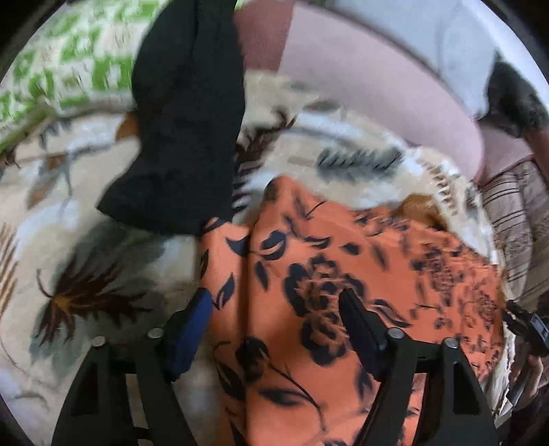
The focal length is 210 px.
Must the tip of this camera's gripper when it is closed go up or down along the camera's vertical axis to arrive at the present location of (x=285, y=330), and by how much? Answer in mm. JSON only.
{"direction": "down", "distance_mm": 20}

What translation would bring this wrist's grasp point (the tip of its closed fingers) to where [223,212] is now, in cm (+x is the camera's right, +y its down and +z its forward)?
(-4.0, -5.3, 3.2)

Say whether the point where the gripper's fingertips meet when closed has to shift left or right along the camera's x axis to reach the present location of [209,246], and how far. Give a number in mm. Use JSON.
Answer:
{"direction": "left", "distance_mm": 42}

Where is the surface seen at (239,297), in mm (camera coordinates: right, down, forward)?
(-21, 38, 123)

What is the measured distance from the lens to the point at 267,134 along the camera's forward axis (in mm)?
219

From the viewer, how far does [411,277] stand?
17.2 cm

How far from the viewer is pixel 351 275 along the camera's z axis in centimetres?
14.9

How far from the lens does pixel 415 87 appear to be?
0.26m

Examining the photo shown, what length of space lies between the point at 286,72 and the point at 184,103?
0.614 feet

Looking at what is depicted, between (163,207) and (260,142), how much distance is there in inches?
5.14

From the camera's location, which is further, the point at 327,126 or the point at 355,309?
the point at 327,126

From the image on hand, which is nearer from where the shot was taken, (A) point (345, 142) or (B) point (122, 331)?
(B) point (122, 331)

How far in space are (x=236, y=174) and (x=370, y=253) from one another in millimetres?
136

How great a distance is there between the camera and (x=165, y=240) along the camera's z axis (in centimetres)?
14.2

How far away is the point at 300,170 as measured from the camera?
0.22 metres

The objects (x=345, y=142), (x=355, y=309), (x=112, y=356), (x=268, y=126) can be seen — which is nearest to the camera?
(x=112, y=356)

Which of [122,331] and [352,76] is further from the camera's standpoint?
[352,76]

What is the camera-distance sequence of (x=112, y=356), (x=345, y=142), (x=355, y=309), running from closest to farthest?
(x=112, y=356)
(x=355, y=309)
(x=345, y=142)

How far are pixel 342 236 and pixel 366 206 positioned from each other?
3.44 inches

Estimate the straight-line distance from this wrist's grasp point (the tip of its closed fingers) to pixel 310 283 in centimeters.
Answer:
2.4

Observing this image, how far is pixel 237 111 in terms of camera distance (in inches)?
7.13

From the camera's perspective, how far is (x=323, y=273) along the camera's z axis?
14.0cm

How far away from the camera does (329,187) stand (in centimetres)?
22.3

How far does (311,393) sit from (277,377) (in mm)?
24

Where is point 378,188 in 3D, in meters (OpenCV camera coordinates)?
(0.138, -0.062, 0.246)

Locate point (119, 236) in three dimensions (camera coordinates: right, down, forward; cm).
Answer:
(-11.9, 0.1, 13.0)

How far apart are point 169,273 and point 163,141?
109 mm
